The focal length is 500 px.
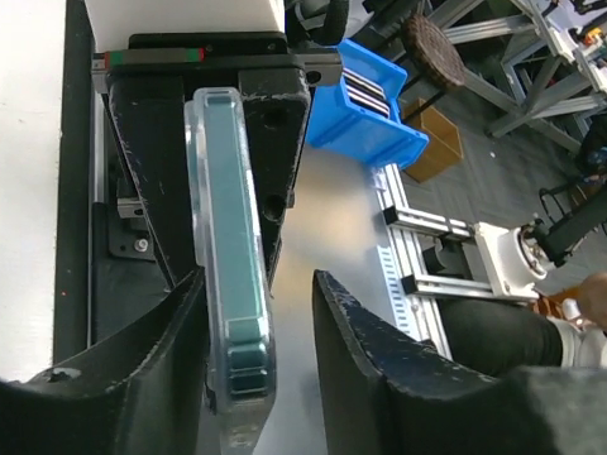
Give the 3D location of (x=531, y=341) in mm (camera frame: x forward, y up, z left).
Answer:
(1017, -227, -452)

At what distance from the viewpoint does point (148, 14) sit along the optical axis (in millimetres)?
152

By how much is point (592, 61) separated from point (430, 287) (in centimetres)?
307.8

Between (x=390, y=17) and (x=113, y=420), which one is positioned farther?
(x=390, y=17)

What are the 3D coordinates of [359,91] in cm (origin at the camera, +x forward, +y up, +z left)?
(84.0, 22.8, -9.3)

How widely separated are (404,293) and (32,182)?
0.583 meters

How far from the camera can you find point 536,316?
41.81 inches

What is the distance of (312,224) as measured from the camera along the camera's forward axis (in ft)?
2.441

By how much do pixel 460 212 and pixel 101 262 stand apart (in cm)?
292.3

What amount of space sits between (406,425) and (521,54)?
488.1 cm

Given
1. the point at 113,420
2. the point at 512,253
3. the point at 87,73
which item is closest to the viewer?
the point at 113,420

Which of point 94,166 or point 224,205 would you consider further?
point 94,166

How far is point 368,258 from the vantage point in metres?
0.804

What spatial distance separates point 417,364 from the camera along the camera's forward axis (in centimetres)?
8.0

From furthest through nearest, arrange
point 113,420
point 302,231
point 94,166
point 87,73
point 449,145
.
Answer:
point 449,145 → point 302,231 → point 87,73 → point 94,166 → point 113,420

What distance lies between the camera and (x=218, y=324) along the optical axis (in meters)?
0.107

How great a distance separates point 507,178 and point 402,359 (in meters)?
4.246

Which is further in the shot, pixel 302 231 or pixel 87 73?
pixel 302 231

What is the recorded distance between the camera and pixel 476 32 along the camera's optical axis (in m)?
3.379

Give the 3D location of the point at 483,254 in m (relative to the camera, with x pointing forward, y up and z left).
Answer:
(0.976, -0.052, -0.344)

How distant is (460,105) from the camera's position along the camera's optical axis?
13.151 feet

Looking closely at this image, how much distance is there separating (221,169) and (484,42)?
14.259ft

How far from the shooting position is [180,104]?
0.500ft
